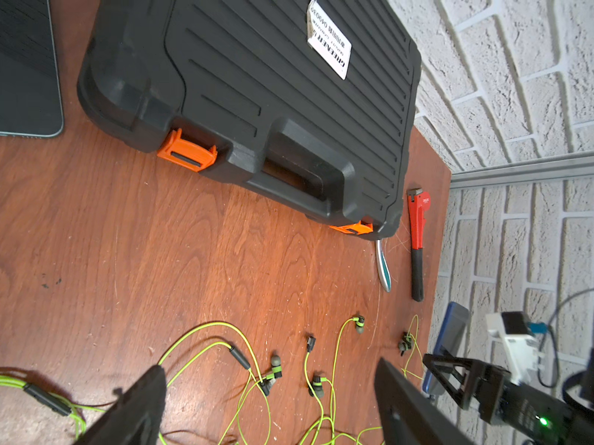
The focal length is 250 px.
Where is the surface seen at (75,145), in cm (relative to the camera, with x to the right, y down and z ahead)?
(-17.5, -5.7, 18.1)

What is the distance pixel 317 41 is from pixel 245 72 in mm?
96

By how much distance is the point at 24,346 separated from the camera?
0.519ft

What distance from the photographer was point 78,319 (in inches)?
7.06

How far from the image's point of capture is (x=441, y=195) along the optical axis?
0.672 m

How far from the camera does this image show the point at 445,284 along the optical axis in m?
0.702

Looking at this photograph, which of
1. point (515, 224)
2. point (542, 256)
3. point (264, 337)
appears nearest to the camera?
point (264, 337)

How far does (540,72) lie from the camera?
1.414ft

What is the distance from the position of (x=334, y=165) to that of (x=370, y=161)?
60 mm

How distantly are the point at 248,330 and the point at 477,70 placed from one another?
1.705ft

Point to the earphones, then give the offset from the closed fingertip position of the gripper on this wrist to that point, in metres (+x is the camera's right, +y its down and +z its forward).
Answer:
(241, 358), offset (-0.054, 0.091, 0.178)

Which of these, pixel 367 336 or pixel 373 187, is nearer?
pixel 373 187

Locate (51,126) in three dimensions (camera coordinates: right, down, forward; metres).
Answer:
(-0.181, -0.067, 0.167)

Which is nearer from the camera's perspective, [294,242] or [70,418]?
[70,418]

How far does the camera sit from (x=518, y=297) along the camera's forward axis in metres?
0.599

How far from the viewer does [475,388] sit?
1.220 ft

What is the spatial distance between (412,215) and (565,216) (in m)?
0.329

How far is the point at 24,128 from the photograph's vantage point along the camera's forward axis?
0.158 metres
